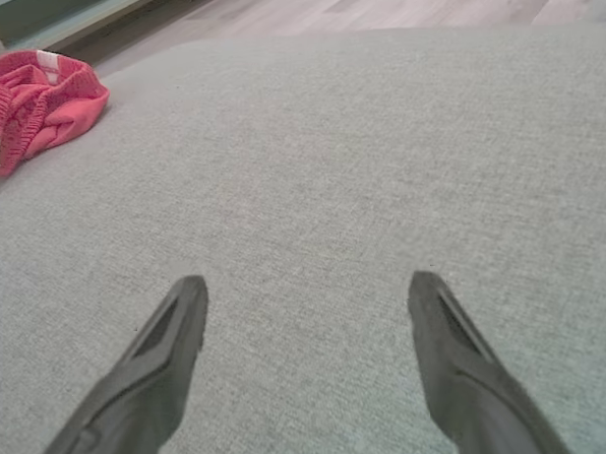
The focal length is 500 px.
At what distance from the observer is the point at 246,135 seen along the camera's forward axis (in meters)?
0.30

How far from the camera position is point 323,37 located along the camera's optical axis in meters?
0.42

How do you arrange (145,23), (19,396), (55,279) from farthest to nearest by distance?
1. (145,23)
2. (55,279)
3. (19,396)

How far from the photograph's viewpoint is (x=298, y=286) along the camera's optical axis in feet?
0.62

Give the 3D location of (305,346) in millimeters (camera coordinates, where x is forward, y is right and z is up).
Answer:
(167, 1, -41)

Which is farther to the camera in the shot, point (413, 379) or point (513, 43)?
point (513, 43)

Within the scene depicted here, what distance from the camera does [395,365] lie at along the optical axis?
151 millimetres

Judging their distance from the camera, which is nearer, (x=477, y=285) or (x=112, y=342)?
(x=477, y=285)

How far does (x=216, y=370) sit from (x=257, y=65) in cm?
29.2

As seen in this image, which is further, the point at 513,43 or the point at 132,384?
the point at 513,43

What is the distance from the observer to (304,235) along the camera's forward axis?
0.688 ft

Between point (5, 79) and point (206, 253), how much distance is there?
0.32 m

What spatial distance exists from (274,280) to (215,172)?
0.10 meters

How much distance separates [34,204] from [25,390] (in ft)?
0.50

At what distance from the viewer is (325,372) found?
0.16 meters

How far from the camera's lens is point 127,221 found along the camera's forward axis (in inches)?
10.37

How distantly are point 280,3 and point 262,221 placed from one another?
6.384 feet

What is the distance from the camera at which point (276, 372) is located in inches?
6.43

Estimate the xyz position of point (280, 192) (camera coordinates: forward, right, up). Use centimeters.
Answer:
(24.0, -1.1, 1.6)

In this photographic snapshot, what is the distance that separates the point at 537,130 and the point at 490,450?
18.3 centimetres

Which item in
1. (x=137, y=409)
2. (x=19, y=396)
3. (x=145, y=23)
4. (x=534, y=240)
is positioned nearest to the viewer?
(x=137, y=409)

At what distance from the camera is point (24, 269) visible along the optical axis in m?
0.26

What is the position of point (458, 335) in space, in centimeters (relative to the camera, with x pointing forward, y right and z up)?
(8.7, 2.7, -1.9)
